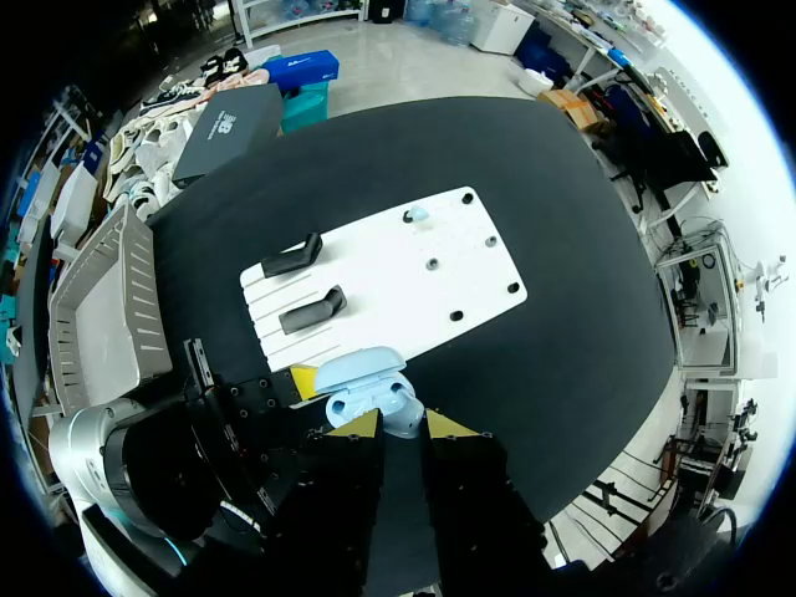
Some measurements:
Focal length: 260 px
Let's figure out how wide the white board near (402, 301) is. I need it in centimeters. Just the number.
15.8
